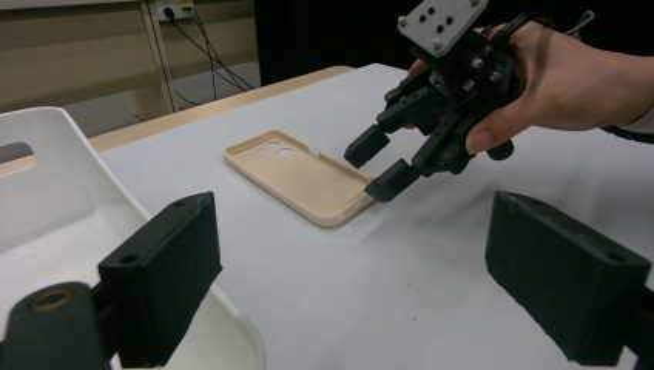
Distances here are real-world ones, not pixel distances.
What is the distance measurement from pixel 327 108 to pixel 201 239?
439 millimetres

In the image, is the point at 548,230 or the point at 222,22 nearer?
the point at 548,230

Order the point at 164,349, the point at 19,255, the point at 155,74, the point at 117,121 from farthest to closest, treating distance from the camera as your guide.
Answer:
the point at 117,121 > the point at 155,74 > the point at 19,255 > the point at 164,349

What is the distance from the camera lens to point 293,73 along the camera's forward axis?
1.56 meters

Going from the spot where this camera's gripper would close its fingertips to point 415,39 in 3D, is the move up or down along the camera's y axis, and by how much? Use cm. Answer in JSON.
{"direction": "up", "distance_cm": 10.5}

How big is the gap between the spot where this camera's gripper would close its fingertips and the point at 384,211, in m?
0.20

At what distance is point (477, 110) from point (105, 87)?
1647 mm

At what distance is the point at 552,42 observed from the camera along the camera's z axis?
226mm

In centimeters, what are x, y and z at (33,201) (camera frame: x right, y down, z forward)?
(-23.2, 1.3, 26.2)

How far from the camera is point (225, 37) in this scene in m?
1.71

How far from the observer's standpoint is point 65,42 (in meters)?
1.28

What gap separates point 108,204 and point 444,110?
28.9cm

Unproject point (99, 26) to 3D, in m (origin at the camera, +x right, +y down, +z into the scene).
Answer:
(-0.910, -0.633, 1.328)

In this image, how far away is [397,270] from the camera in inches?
9.84

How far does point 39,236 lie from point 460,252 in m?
0.34

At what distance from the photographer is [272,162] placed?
370mm

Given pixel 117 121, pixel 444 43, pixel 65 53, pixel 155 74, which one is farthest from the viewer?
pixel 117 121

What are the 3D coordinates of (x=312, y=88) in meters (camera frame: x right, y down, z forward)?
(-0.025, -0.165, 0.573)

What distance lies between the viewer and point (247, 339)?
0.11 metres

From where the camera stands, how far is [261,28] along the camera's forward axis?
1.42 metres

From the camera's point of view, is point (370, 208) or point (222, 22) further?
point (222, 22)

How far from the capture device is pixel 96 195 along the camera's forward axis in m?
0.29

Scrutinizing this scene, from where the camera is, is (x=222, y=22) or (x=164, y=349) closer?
(x=164, y=349)

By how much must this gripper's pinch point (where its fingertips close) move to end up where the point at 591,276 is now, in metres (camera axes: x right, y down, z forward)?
(0.041, 0.010, -0.050)

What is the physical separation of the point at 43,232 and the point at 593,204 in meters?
0.50

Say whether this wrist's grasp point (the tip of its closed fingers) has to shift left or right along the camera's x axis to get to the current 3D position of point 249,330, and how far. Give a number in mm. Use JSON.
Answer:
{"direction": "left", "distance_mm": 34}
